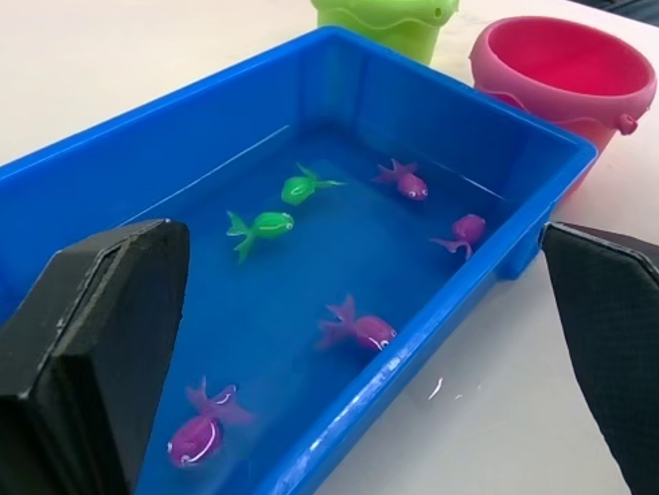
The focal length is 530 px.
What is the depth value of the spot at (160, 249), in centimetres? 8.1
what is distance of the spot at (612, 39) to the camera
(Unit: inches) 14.4
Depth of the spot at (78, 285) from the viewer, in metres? 0.066
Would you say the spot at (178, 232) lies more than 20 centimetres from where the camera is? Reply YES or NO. NO
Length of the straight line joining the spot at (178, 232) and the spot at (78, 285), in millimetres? 29
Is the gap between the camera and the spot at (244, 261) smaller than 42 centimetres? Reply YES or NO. YES
